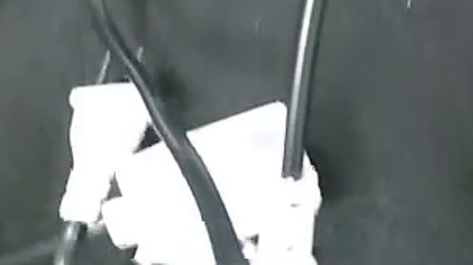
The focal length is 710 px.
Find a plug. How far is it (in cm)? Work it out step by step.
Position in the image: (110, 120)
Opposite edges: (98, 217), (111, 85)
Size in the image = √((111 − 98)² + (217 − 85)²) = 133 px
Physical size ≈ 3.7 cm
Depth = focal length × physical size / size in the image = 710 × 3.7 / 133 = 19.8 cm
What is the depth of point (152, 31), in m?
0.210
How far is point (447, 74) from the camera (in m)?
0.204
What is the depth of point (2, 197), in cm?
21.4
